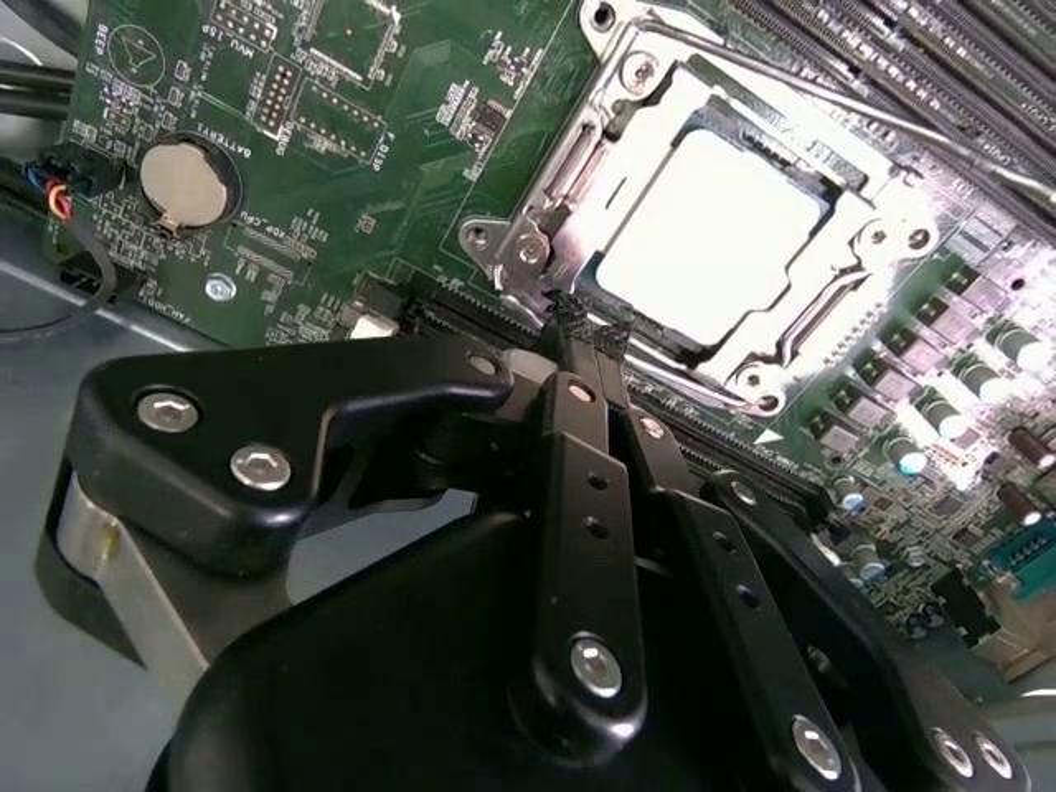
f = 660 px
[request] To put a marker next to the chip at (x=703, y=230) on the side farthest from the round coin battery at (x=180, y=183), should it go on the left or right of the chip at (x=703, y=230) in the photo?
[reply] Right
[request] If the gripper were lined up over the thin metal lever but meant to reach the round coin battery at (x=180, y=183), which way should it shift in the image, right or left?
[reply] Left
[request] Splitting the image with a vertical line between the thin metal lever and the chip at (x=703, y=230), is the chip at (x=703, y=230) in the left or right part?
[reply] Left
